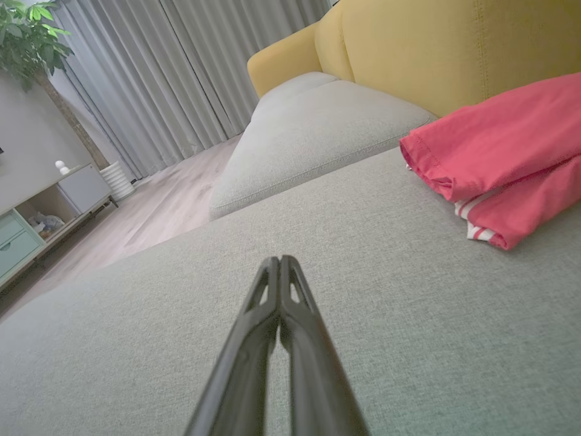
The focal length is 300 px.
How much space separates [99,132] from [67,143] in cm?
62.8

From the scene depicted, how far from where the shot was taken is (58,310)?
40.7cm

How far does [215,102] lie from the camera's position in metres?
3.50

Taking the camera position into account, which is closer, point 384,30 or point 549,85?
point 549,85

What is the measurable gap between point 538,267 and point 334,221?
168 millimetres

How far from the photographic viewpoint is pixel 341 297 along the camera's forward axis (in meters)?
0.22

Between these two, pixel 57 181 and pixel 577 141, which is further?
pixel 57 181

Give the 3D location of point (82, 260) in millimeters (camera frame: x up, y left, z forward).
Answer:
(-280, 1395, 1906)

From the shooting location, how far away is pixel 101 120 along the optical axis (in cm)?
355.4

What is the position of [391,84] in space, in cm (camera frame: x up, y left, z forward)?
(39.8, -30.2, 93.5)

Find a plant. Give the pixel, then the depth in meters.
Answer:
(12, 37), 2.409 meters

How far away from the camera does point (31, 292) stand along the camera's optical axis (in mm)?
1775

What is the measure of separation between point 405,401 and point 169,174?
3455 millimetres

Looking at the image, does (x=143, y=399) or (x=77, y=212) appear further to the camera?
(x=77, y=212)

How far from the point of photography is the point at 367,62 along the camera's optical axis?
116.5 centimetres

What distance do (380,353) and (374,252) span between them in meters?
0.09

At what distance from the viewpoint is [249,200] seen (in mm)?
651

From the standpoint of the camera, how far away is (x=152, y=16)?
123.20 inches
